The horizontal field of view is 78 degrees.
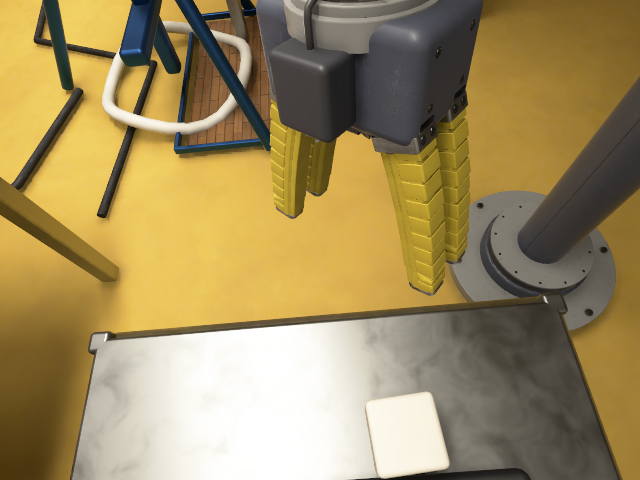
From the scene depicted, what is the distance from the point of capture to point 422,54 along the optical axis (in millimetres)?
145

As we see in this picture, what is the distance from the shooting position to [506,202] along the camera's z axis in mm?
1468

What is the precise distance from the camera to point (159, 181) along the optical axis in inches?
66.64

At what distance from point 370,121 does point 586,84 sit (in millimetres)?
2073

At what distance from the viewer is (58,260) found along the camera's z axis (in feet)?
5.08

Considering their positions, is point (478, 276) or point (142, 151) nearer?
point (478, 276)

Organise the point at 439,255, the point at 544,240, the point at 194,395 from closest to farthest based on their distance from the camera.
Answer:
the point at 439,255 < the point at 194,395 < the point at 544,240

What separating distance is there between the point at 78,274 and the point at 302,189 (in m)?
1.54

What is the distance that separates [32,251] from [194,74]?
3.608 ft

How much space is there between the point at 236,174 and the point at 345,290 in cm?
69.5

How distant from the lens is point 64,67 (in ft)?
6.11

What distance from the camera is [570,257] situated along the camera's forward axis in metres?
1.25

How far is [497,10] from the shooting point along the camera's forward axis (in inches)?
80.62

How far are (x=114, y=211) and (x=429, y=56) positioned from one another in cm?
173.7

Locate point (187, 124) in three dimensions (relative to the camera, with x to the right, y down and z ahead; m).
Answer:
(-0.587, -0.512, 1.753)

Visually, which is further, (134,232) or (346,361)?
(134,232)

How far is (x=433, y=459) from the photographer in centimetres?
47.9

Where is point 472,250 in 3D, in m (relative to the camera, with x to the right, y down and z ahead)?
(0.535, 0.037, 1.389)

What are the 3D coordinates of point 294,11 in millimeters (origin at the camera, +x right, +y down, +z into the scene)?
(-10, -93, 161)

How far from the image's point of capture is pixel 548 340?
590 mm

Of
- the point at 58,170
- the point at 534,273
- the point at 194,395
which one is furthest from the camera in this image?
the point at 58,170

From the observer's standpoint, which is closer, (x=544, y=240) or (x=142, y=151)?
(x=544, y=240)

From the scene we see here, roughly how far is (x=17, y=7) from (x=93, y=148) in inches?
54.72
